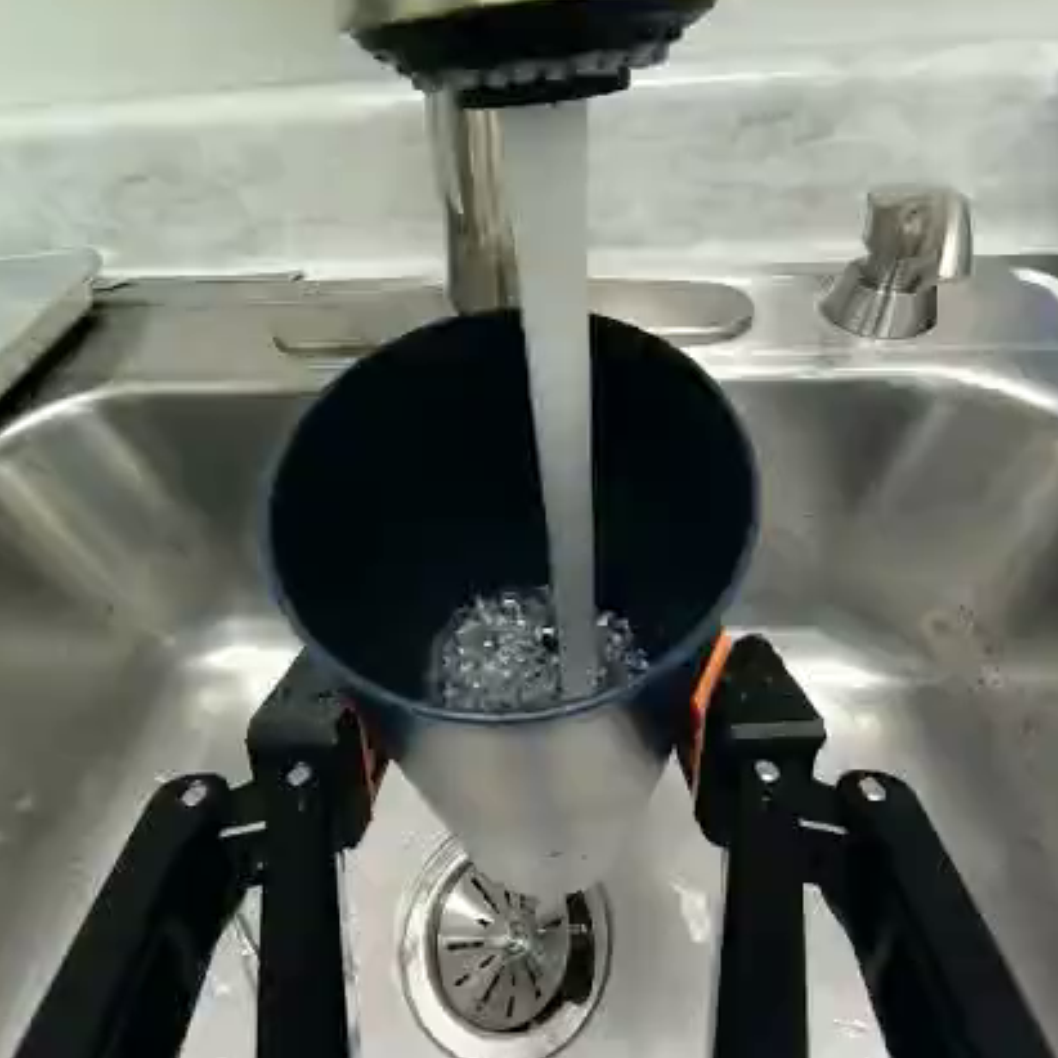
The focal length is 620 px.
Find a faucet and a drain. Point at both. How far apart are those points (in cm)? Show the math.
Faucet: at (920, 230), depth ≈ 27.0 cm
Drain: at (500, 969), depth ≈ 32.4 cm
Gap across the image ≈ 41.2 cm
Depth gap = 32.4 − 27.0 = 5.4 cm
Total distance = √(gap across the image² + depth gap²) = √(41.2² + 5.4²) = 41.6 cm
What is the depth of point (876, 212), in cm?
28.2
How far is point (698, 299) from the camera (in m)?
0.330
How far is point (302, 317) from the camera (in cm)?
35.5
